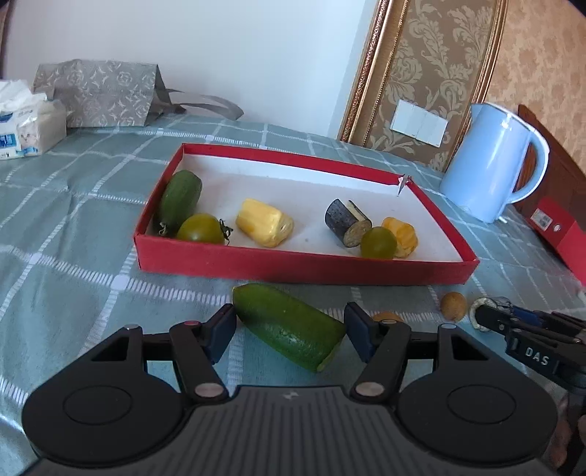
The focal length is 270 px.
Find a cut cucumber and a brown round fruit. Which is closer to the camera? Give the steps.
Cut cucumber: pixel (293, 328), depth ≈ 13.2 cm
Brown round fruit: pixel (454, 306), depth ≈ 20.4 cm
Depths: 13.2 < 20.4
Closer to the camera: cut cucumber
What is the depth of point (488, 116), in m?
0.387
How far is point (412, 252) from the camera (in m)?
0.280
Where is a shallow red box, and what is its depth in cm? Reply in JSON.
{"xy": [293, 261], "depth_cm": 18.7}
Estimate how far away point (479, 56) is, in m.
0.513
